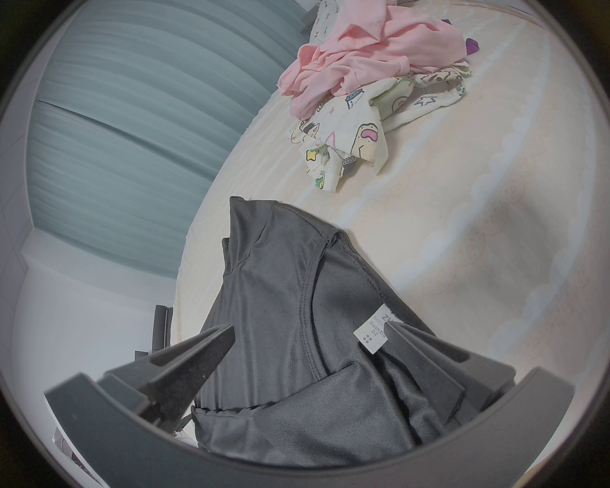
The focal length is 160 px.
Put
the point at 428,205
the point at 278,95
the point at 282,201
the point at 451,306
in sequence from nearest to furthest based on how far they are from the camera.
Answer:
the point at 451,306 < the point at 428,205 < the point at 282,201 < the point at 278,95

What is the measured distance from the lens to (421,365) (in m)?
0.051

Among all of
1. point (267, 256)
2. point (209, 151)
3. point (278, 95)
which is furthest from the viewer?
point (209, 151)

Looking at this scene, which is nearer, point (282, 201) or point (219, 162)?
point (282, 201)

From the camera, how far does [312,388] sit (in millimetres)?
116

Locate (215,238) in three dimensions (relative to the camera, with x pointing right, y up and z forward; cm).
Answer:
(-27.8, 1.9, 47.5)

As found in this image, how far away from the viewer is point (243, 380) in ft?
0.603

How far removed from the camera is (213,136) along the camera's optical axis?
3.549 ft

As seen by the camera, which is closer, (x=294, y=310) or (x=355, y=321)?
(x=355, y=321)

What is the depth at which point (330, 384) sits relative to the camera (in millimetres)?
107

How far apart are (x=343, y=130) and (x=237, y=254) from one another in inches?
9.98

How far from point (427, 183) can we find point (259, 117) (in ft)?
3.093

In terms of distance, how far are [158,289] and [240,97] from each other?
248.0 cm

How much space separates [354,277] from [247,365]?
19.1 centimetres

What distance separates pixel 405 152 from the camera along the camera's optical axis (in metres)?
0.129

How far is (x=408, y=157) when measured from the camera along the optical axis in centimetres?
12.6

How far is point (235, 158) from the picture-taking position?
2.370ft

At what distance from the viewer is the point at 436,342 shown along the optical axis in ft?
0.179

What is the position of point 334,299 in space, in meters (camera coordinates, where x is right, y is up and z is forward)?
(0.026, -0.047, 0.137)

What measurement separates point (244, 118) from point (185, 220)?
1184 mm

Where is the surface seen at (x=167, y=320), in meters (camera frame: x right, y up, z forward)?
(-1.759, -0.973, 1.614)

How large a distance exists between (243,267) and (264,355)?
0.141m

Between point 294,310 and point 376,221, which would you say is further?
point 294,310
